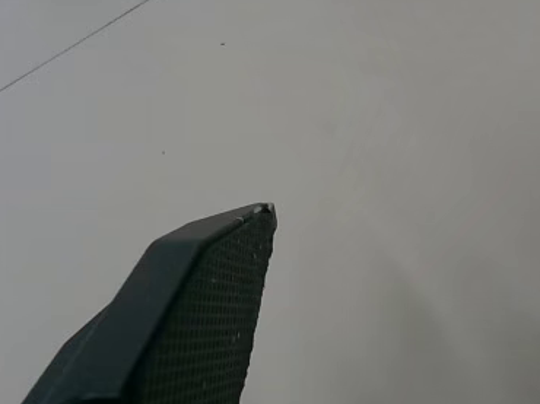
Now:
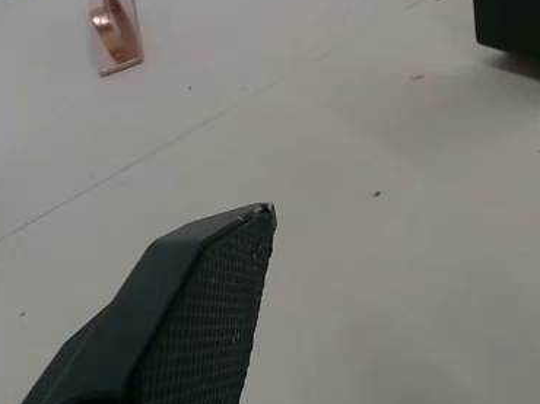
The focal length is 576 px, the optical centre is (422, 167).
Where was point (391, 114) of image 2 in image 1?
out of view
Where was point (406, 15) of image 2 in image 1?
out of view
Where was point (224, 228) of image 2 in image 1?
on the gripper
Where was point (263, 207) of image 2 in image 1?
on the gripper
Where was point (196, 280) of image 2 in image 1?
on the gripper
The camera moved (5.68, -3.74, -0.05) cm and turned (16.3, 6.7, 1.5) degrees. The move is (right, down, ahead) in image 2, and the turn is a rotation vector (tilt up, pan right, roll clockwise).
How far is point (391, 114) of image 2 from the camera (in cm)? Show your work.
Match in image 1: out of view, so can't triangulate
Estimated depth ≈ 28.3 cm
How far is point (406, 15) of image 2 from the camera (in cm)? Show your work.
Match in image 1: out of view, so can't triangulate
Estimated depth ≈ 35.8 cm
